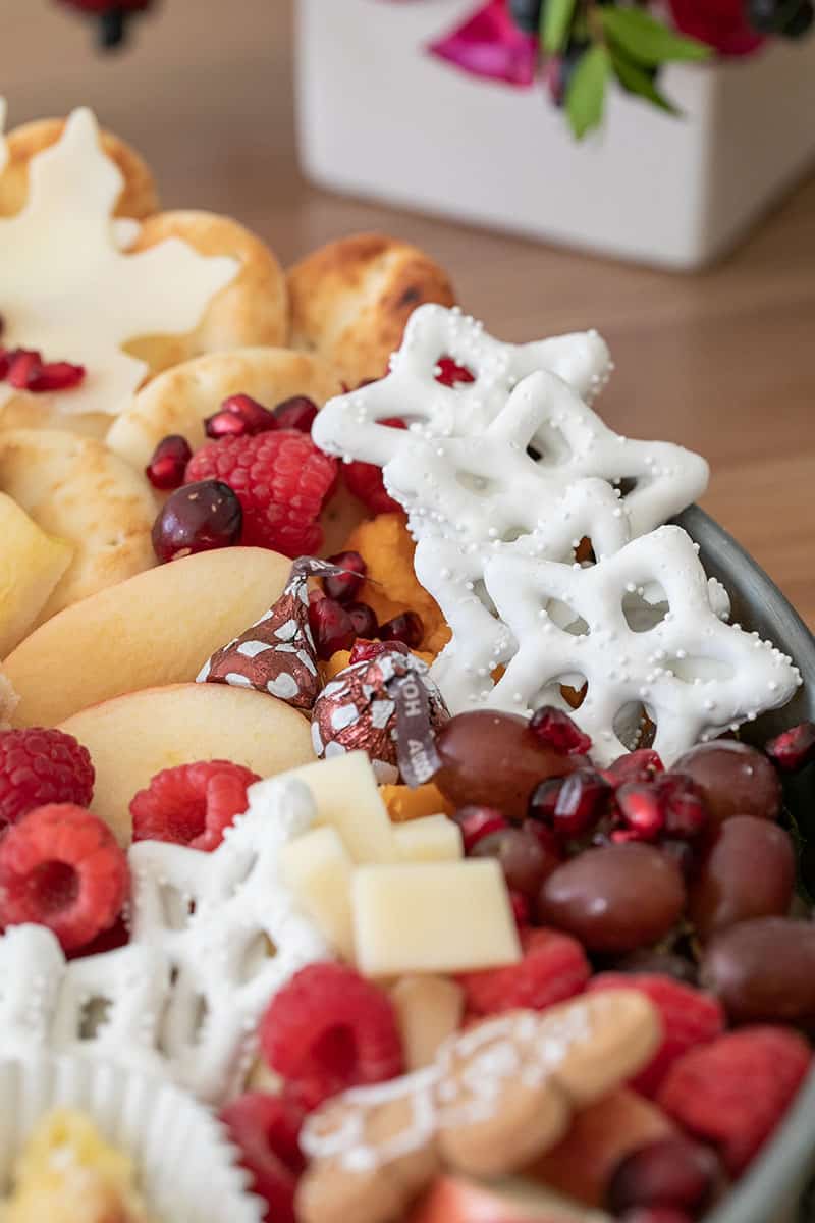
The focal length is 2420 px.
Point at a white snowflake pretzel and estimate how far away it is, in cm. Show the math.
Location: (632, 660)
Edge pixels: (488, 592), (791, 692)
Size in pixels = sqrt((791 - 488)^2 + (692 - 592)^2) = 319 px
Actual size ≈ 4.8 cm
Distance = focal length * actual size / size in pixels = 2420 * 4.8 / 319 = 36.4 cm
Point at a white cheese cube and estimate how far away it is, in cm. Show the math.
Location: (433, 917)
Edge pixels: (354, 918), (513, 917)
Size in pixels = sqrt((513 - 354)^2 + (918 - 917)^2) = 159 px
Actual size ≈ 2.1 cm
Distance = focal length * actual size / size in pixels = 2420 * 2.1 / 159 = 32.0 cm
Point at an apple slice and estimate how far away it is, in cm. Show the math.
Location: (182, 738)
Edge pixels: (92, 752), (305, 718)
Size in pixels = sqrt((305 - 92)^2 + (752 - 718)^2) = 216 px
Actual size ≈ 3.3 cm
Distance = focal length * actual size / size in pixels = 2420 * 3.3 / 216 = 37.0 cm
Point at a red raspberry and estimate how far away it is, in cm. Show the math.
Location: (330, 1033)
Edge pixels: (261, 1028), (399, 1039)
Size in pixels = sqrt((399 - 261)^2 + (1039 - 1028)^2) = 138 px
Actual size ≈ 1.8 cm
Distance = focal length * actual size / size in pixels = 2420 * 1.8 / 138 = 31.6 cm
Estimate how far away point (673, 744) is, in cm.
36.5
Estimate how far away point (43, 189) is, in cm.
48.3
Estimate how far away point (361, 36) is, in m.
0.595
